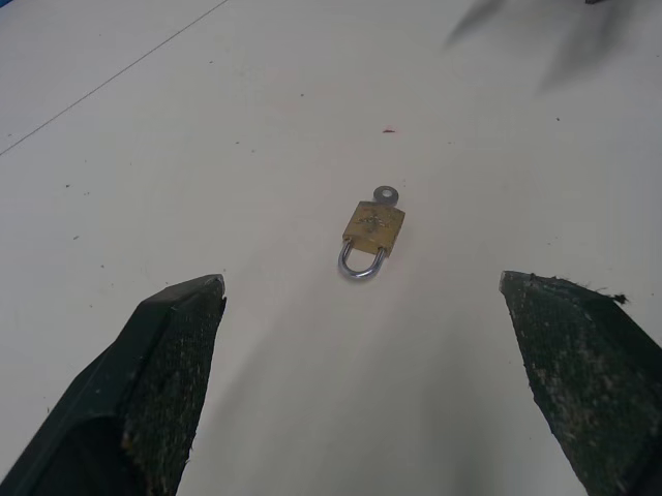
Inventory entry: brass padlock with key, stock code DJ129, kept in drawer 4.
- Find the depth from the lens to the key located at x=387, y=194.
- From the lens, the key located at x=387, y=194 is about 20.4 cm away.
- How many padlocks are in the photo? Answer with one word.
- One
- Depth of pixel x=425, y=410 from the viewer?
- The range from the camera to pixel x=425, y=410 is 13.9 cm.
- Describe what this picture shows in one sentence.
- A small brass-coloured padlock with a key in it lies on a white, slightly speckled surface between two dark gripper fingers.
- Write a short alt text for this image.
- A padlock with its key on a white surface, seen between two gripper fingers.
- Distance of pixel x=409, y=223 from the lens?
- The camera is separated from pixel x=409, y=223 by 19.6 cm.
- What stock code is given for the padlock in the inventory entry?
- DJ129
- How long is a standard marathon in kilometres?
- About 42.2 kilometres
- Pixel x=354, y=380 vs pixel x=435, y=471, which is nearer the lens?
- Of pixel x=435, y=471 and pixel x=354, y=380, the one nearer the lens is pixel x=435, y=471.
